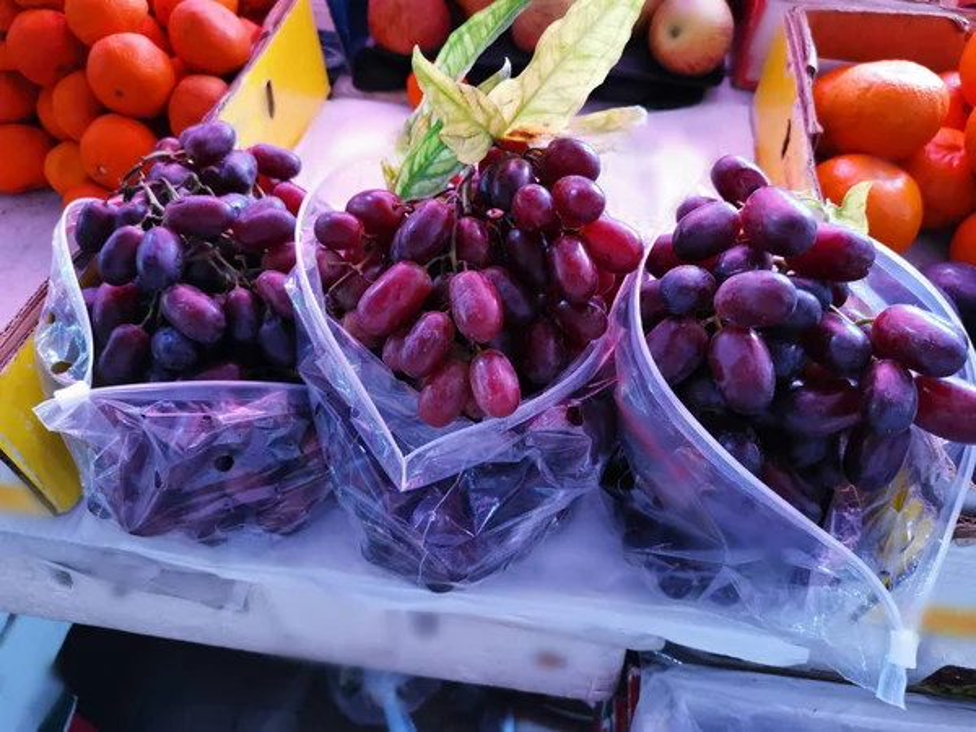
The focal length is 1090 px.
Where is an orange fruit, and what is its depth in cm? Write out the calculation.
Pixel: (882, 108)
Opposite edges: (817, 114), (947, 101)
Apparent span = sqrt((947 - 817)**2 + (114 - 101)**2) = 131 px
Real span ~ 6.5 cm
Depth = focal length * real span / apparent span = 1090 * 6.5 / 131 = 54.1 cm
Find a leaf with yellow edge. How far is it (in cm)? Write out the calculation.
Pixel: (459, 111)
Opposite edges: (413, 49), (488, 148)
Apparent span = sqrt((488 - 413)**2 + (148 - 49)**2) = 124 px
Real span ~ 4.1 cm
Depth = focal length * real span / apparent span = 1090 * 4.1 / 124 = 36.0 cm
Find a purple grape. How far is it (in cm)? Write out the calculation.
Pixel: (919, 340)
Opposite edges: (874, 324), (965, 357)
Apparent span = sqrt((965 - 874)**2 + (357 - 324)**2) = 97 px
Real span ~ 3.0 cm
Depth = focal length * real span / apparent span = 1090 * 3.0 / 97 = 33.7 cm
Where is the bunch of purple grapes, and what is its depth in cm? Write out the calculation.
Pixel: (480, 277)
Opposite edges: (337, 319), (630, 228)
Apparent span = sqrt((630 - 337)**2 + (319 - 228)**2) = 307 px
Real span ~ 10.0 cm
Depth = focal length * real span / apparent span = 1090 * 10.0 / 307 = 35.5 cm
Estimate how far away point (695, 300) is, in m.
0.35
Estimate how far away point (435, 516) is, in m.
0.38
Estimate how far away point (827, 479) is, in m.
0.36
